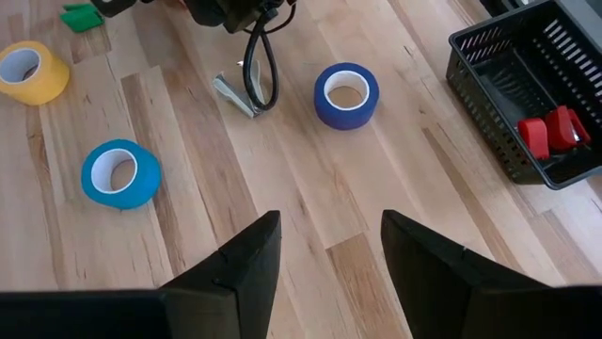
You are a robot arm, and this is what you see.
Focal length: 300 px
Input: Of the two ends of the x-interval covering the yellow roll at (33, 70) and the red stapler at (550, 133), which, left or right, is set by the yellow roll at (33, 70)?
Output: left
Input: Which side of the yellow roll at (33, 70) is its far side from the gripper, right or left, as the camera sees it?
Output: left
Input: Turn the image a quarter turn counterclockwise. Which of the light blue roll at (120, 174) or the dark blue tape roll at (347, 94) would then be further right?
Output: the light blue roll
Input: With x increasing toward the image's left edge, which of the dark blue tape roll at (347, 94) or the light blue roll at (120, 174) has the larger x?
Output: the light blue roll
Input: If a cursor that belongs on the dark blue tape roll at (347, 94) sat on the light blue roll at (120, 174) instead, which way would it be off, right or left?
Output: left
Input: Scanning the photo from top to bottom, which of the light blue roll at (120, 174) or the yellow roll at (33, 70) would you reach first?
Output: the yellow roll
